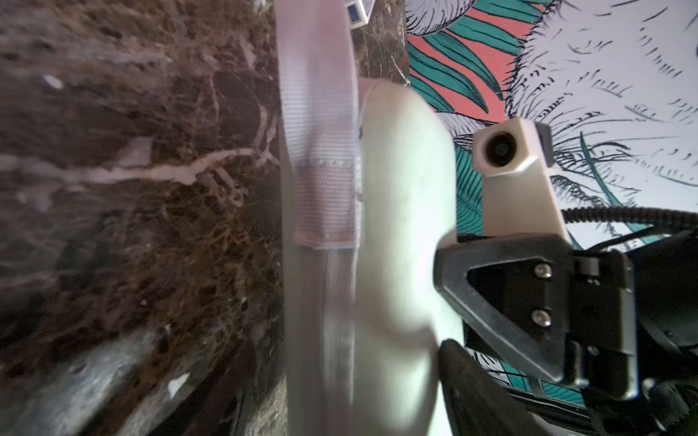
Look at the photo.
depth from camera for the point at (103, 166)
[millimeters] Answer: Looks like 75 millimeters.
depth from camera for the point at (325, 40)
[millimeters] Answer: Looks like 68 millimeters.
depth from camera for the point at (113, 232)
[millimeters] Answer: Looks like 77 millimeters.
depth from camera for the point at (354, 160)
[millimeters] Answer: Looks like 69 millimeters.
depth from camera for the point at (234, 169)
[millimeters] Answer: Looks like 116 millimeters.
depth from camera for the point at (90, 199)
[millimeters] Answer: Looks like 73 millimeters.
